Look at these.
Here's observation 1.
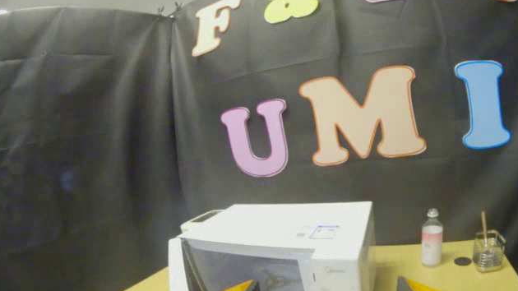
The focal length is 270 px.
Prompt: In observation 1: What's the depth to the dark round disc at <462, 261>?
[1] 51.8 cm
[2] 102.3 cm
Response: 1

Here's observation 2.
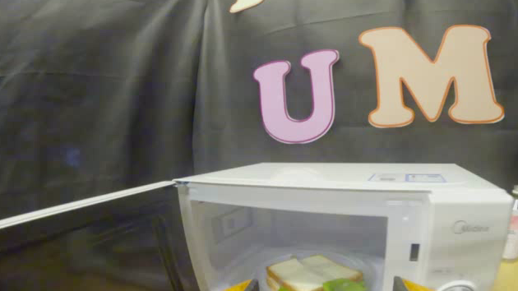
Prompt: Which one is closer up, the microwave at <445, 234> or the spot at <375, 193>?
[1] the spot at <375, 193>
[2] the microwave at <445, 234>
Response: 2

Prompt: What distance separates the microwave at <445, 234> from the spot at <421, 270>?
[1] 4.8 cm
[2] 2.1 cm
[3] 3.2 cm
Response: 1

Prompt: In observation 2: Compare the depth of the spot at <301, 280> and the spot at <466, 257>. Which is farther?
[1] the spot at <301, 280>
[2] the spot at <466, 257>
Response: 1

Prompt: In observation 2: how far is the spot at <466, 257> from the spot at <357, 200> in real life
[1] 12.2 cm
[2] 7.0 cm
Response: 1

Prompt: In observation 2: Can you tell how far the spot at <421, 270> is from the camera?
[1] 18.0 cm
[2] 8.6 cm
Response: 1

